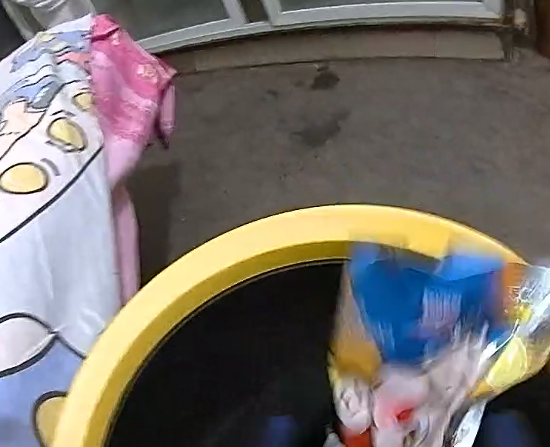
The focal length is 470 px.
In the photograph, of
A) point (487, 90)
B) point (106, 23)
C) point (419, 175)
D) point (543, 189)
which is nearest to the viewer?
point (106, 23)

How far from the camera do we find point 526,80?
98.0 centimetres

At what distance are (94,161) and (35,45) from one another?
335mm

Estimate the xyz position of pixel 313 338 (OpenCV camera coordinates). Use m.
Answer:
(0.021, 0.066, 0.266)

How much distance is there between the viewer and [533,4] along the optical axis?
0.95 metres

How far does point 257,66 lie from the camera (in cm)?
142.1

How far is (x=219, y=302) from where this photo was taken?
254mm

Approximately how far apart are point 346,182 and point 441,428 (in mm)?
883

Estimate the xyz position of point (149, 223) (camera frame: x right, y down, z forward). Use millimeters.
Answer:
(-303, -7, 1113)

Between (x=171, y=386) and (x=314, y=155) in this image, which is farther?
(x=314, y=155)

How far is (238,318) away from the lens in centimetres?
26.0

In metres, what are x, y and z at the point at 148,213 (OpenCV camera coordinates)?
(-0.315, -0.032, 1.142)

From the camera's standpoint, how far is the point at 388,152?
0.97 meters

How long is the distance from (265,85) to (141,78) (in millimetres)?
632

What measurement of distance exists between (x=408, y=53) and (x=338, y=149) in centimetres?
38.5

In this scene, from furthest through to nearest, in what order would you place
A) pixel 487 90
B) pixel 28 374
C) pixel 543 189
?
pixel 487 90
pixel 543 189
pixel 28 374

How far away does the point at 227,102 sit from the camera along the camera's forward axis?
1336 millimetres

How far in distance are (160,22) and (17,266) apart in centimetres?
137.6

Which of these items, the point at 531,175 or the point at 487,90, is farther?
the point at 487,90

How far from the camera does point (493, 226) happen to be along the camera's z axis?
2.491 feet

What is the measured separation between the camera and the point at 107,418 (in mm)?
230

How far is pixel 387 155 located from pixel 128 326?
80.6 cm

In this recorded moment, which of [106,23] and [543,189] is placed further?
[543,189]
